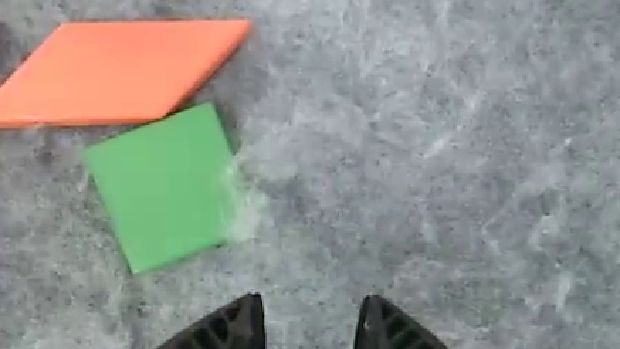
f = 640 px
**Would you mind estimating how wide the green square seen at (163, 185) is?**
Approx. 0.032 m.

